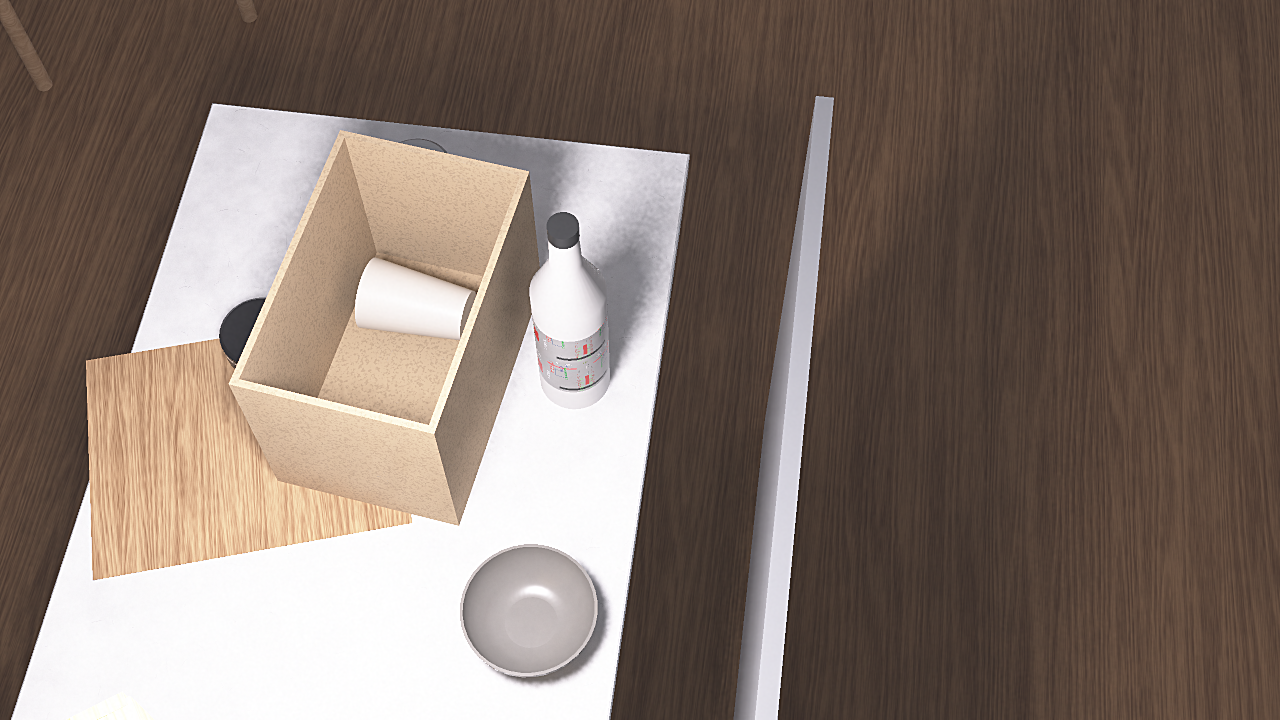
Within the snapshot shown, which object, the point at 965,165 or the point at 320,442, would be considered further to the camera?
the point at 965,165

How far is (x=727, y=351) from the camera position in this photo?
2.512 m

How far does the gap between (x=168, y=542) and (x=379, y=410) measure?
0.835 feet

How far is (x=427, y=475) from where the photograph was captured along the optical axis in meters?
1.508

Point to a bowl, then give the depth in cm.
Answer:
(528, 610), 156.2 cm

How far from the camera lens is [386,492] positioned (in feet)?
5.179

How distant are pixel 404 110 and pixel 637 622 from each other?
1026 mm

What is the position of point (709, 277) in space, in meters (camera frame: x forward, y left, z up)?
(2.578, -0.115, 0.137)

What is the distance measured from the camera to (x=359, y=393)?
5.507ft

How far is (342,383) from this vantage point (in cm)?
168.4

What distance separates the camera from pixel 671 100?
2752mm

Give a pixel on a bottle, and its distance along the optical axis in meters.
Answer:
[570, 320], 1.508 meters

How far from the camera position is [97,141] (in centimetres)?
271.1

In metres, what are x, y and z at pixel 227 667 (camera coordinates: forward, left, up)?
(1.539, 0.408, -0.304)

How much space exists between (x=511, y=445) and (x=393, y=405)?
0.136 metres

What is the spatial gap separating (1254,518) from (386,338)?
1.409 m

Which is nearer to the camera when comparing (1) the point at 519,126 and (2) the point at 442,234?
(2) the point at 442,234

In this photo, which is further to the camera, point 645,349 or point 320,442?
point 645,349

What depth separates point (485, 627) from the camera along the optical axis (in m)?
1.547
